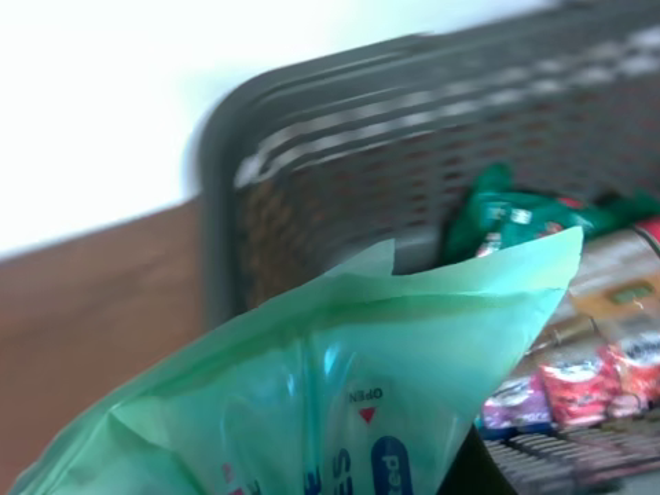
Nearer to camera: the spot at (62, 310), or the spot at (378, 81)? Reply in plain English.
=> Of the spot at (62, 310) and the spot at (378, 81), nearest the camera position is the spot at (378, 81).
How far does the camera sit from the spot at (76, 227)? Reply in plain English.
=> The camera sees the spot at (76, 227) at a depth of 63 centimetres.
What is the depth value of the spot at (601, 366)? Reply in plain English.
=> The distance from the camera to the spot at (601, 366) is 34 centimetres.
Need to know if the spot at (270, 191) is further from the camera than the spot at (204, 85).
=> no
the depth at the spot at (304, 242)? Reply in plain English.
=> Relative to the camera, the spot at (304, 242) sits at a depth of 45 centimetres.
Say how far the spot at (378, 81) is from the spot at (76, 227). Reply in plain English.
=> As the crow flies, the spot at (378, 81) to the spot at (76, 227) is 50 centimetres.
